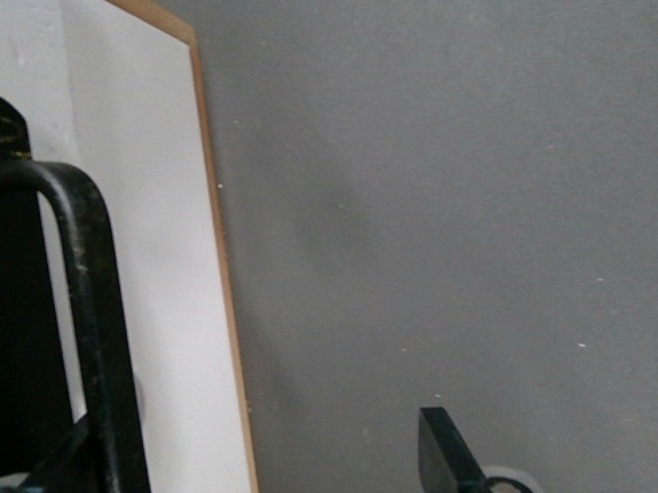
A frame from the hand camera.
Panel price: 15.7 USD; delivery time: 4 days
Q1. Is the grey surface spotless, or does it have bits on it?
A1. It has a few small pale specks on it.

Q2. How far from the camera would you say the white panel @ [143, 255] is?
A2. Roughly 21.7 cm.

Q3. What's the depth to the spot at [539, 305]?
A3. Roughly 25.4 cm.

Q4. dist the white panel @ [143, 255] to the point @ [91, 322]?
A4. Roughly 10.4 cm.

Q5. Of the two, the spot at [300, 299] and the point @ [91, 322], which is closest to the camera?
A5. The point @ [91, 322].

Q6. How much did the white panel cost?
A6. Can't tell from the photo.

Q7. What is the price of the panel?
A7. The panel's price is 15.7 USD.

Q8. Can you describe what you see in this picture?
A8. A white panel with a brown edge lies beside a plain grey surface dotted with small pale specks, with black parts showing at the left and at the bottom.

